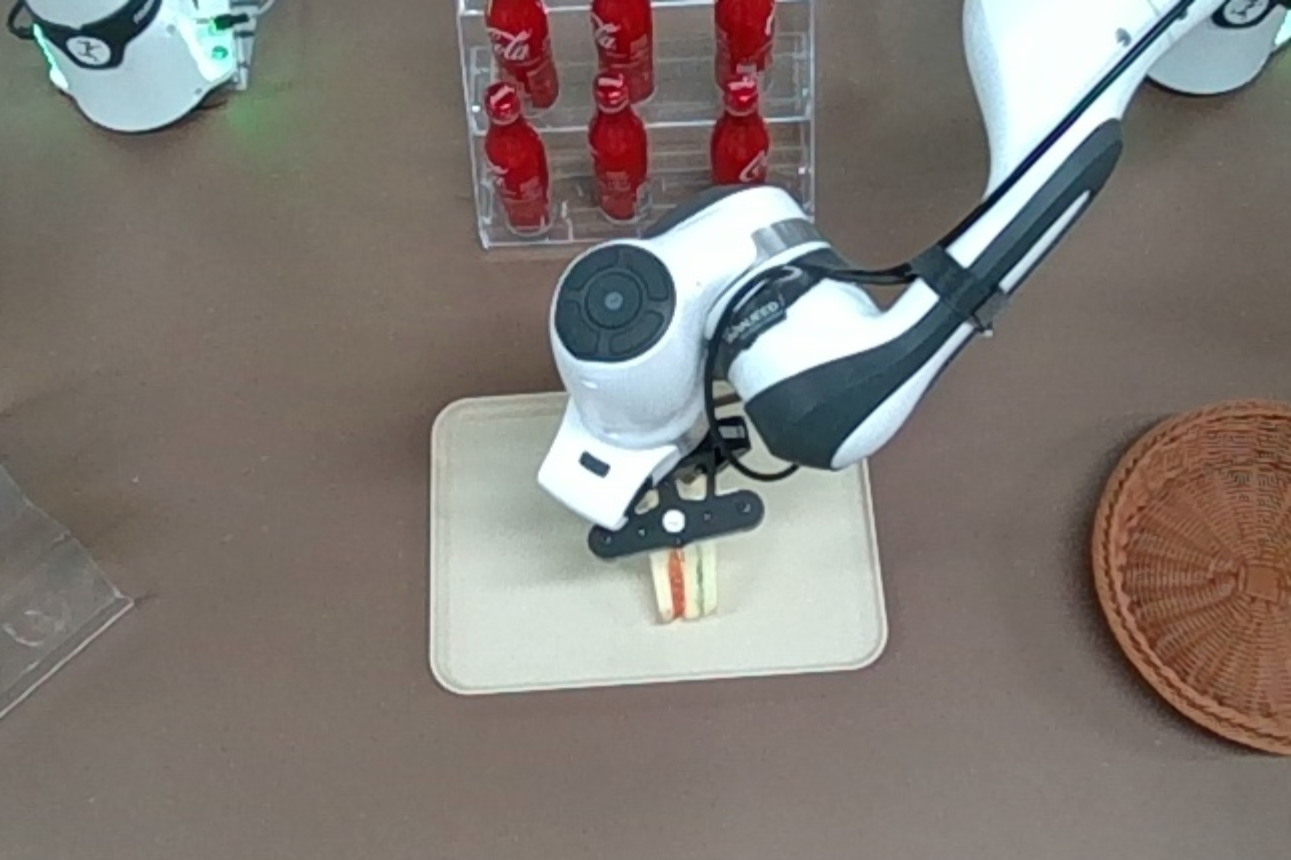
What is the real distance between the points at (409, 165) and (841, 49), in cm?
44.2
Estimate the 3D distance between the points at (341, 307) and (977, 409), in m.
0.591
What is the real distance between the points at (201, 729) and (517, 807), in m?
0.273
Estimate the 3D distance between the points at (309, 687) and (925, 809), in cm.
51.1
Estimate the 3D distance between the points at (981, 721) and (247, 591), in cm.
62.6
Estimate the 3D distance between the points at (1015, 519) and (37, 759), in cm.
83.8
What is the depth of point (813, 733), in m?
1.056
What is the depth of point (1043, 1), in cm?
66.8
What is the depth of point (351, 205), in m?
1.269
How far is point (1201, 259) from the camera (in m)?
1.198
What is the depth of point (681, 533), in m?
0.867
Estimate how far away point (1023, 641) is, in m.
1.076
